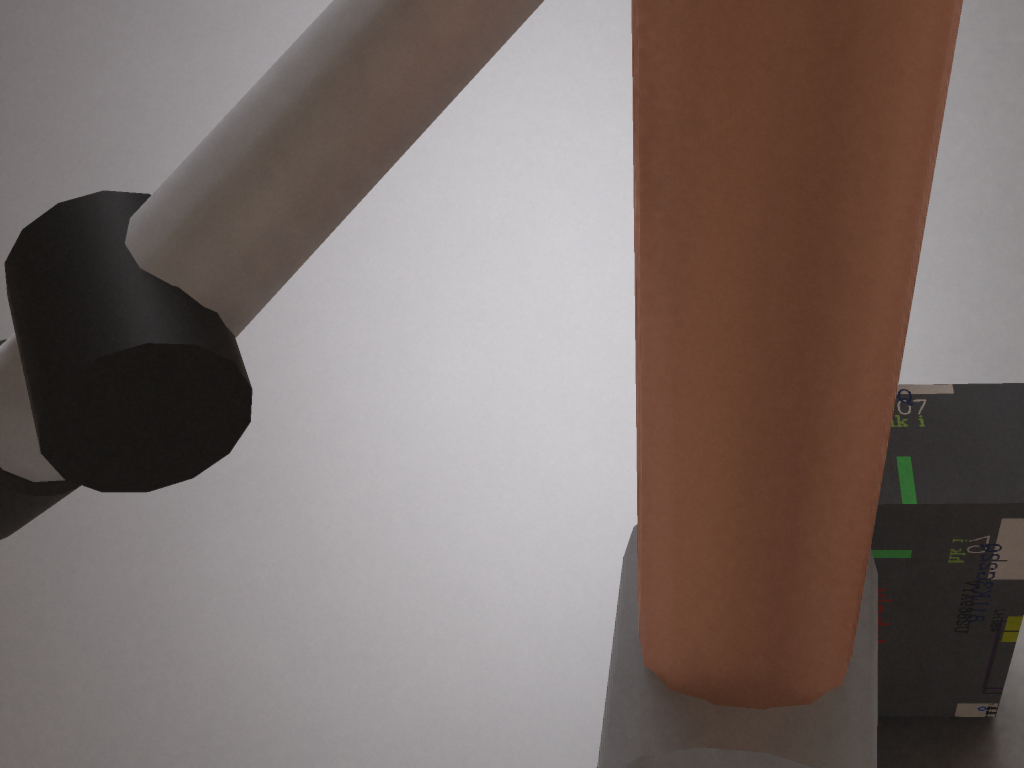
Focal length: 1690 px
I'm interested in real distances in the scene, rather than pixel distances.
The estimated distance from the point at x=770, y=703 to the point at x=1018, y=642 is 288 mm.
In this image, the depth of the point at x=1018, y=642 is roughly 826 mm.
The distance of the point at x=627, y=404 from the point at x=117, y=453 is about 458 mm.
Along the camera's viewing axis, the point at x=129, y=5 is 1223 mm out.
